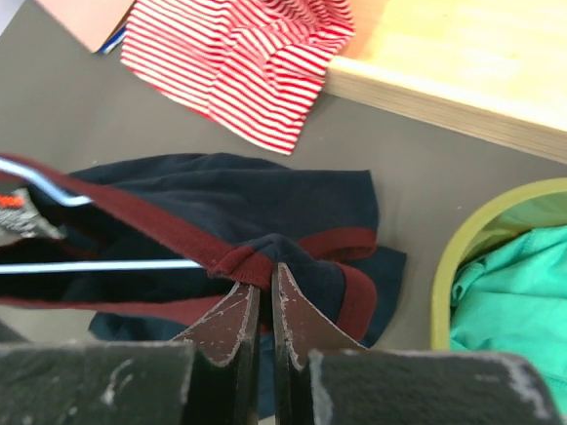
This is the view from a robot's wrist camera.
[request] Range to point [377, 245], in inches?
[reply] 14.8 in or so.
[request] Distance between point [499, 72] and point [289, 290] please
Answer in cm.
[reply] They're about 41.1 cm apart.
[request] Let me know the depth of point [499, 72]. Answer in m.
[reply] The camera is 0.407 m from point [499, 72].
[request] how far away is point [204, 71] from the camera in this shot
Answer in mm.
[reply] 470 mm.
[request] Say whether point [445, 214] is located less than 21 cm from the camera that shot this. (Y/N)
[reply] N
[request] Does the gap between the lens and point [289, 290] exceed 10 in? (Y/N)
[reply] N
